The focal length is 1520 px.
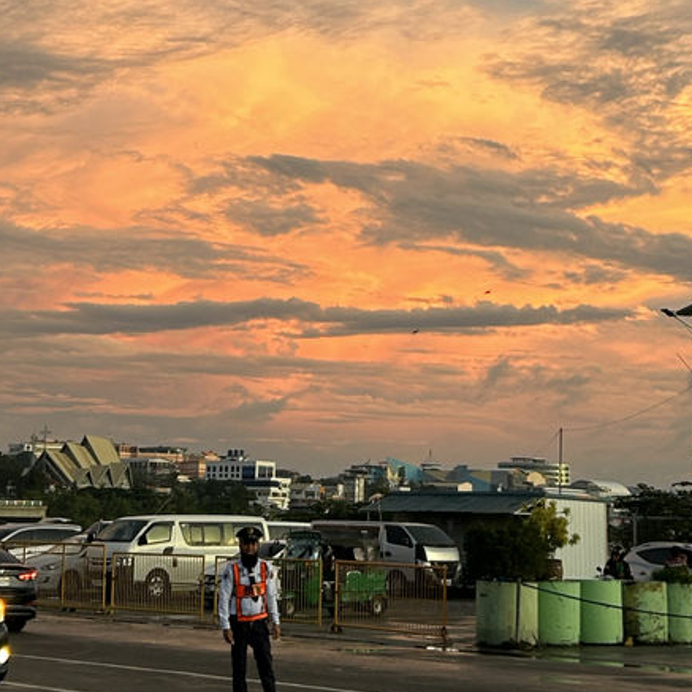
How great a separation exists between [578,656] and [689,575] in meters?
4.10

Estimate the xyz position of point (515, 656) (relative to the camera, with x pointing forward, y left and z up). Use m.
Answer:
(23.12, -2.58, -4.72)

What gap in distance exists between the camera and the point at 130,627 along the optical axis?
2713 cm

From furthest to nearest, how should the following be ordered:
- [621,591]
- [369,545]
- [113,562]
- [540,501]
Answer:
1. [540,501]
2. [369,545]
3. [113,562]
4. [621,591]

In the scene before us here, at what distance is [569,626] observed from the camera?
24.3m

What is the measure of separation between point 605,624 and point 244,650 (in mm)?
11750

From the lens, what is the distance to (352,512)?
62.3 metres

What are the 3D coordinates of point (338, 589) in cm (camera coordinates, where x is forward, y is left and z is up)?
(2681, 14, -429)

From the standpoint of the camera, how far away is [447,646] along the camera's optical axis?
80.7 ft

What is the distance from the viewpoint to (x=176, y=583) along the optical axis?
31.2m

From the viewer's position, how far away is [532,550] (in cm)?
4474

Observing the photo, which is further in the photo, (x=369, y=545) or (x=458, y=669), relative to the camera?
(x=369, y=545)

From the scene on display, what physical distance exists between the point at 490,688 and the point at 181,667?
4222 mm

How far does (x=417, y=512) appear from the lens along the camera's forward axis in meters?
50.9

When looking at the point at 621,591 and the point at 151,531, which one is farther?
the point at 151,531

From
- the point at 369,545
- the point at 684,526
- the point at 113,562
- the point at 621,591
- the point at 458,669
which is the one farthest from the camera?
the point at 684,526

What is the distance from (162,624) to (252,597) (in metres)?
14.4

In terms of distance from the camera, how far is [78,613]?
30.8 meters

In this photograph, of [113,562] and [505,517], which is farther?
[505,517]

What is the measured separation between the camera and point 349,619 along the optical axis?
27659 mm

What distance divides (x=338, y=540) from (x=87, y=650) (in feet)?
61.0

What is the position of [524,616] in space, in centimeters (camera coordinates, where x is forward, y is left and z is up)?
(2384, -281, -425)

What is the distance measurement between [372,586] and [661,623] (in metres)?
5.31
